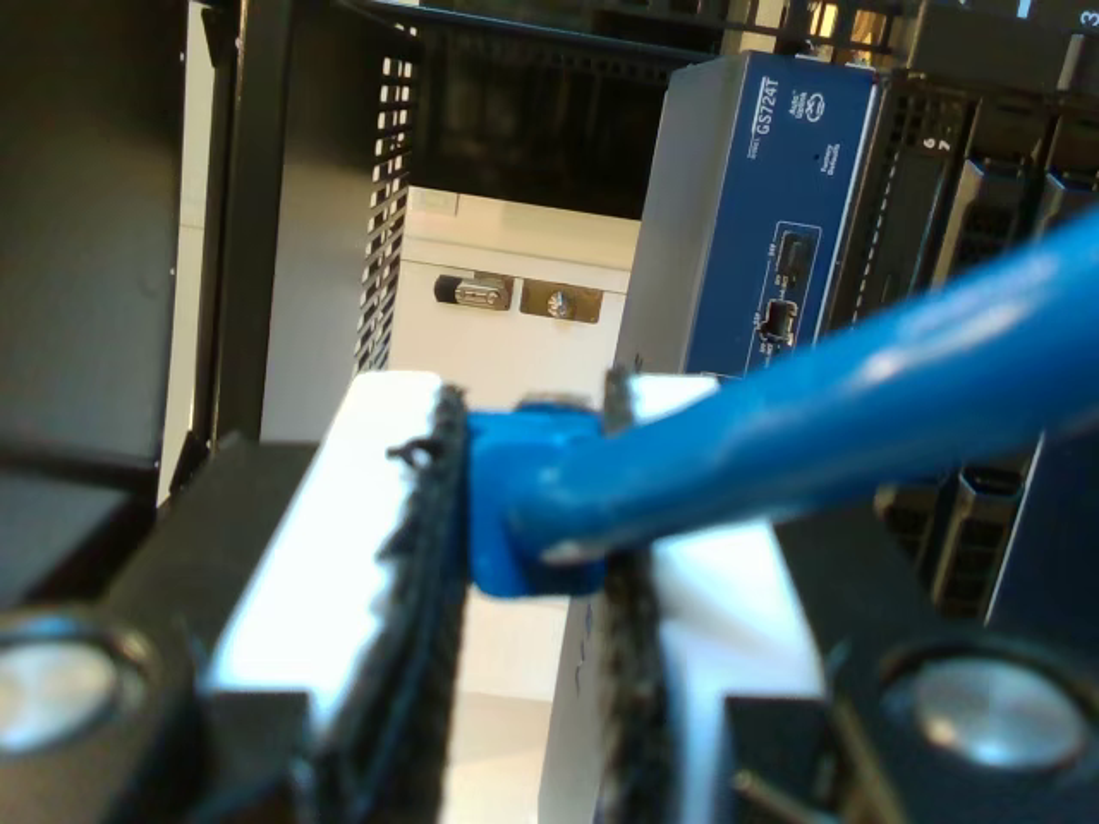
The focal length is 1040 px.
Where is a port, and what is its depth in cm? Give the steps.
Pixel: (795, 248)
Edges: (790, 288), (799, 232)
Span in the image = sqrt((799 - 790)**2 + (288 - 232)**2) = 57 px
Real span ~ 2.0 cm
Depth = focal length * real span / span in the image = 1040 * 2.0 / 57 = 36.5 cm
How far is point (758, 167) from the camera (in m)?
0.360
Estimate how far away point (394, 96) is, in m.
0.637
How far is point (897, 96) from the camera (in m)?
0.345
